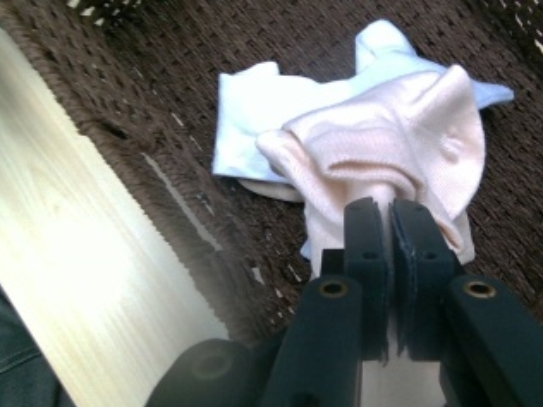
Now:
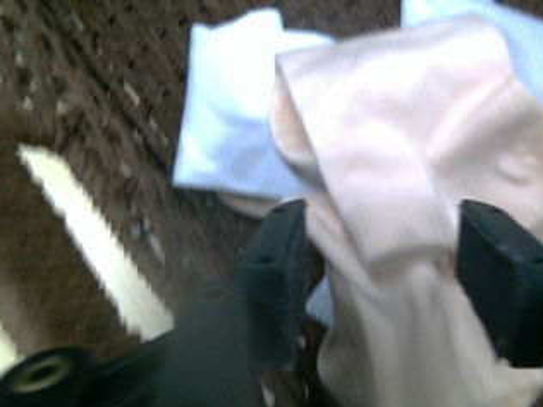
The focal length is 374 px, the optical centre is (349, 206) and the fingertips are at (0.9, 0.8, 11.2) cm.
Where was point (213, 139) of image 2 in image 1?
[237, 146]
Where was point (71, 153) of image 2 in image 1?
[157, 155]
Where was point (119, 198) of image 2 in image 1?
[186, 180]
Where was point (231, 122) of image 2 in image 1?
[248, 134]
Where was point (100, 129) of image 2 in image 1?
[171, 141]
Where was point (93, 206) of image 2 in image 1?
[172, 185]
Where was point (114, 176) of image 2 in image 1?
[181, 168]
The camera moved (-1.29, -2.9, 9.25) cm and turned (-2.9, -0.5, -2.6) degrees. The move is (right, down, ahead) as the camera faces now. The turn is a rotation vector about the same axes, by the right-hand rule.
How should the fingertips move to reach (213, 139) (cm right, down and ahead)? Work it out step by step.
In image 1: (237, 146)
Lens distortion: small
Corrected for the turn = (237, 146) rotated by (2.9, 0.5, 2.6) degrees = (243, 122)
Shift in x = 243 - 213 = 30 px
Pixels from centre = 243 - 349 = -106 px
Depth = (focal length * move right - pixels from centre * move ahead) / shift = (374 * (-1.29) - (-106) * 9.25) / 30 = (-482.46 - (-980.5)) / 30 = 498.04 / 30 = 16.6 cm
Right of the camera = (x - centre x) * depth / focal length = (213 - 349) * 16.6 / 374 = -6.0 cm
Down from the camera = (y - centre y) * depth / focal length = (139 - 206) * 16.6 / 374 = -3.0 cm
Offset = (right, down, depth) - fingertips = (-6.0, -3.0, 16.6) - (0.9, 0.8, 11.2) = (-6.9, -3.8, 5.4) cm
Between the fingers? no
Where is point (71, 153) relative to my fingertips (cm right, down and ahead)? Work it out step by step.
In image 1: (157, 155)
Lens distortion: small
Corrected for the turn = (157, 155) rotated by (2.9, 0.5, 2.6) degrees = (162, 127)
Shift in x = 162 - 71 = 91 px
Pixels from centre = 162 - 349 = -187 px
Depth = (focal length * move right - pixels from centre * move ahead) / shift = (374 * (-1.29) - (-187) * 9.25) / 91 = (-482.46 - (-1729.75)) / 91 = 1247.29 / 91 = 13.7 cm
Right of the camera = (x - centre x) * depth / focal length = (71 - 349) * 13.7 / 374 = -10.2 cm
Down from the camera = (y - centre y) * depth / focal length = (153 - 206) * 13.7 / 374 = -1.9 cm
Offset = (right, down, depth) - fingertips = (-10.2, -1.9, 13.7) - (0.9, 0.8, 11.2) = (-11.1, -2.7, 2.5) cm
Between the fingers? no
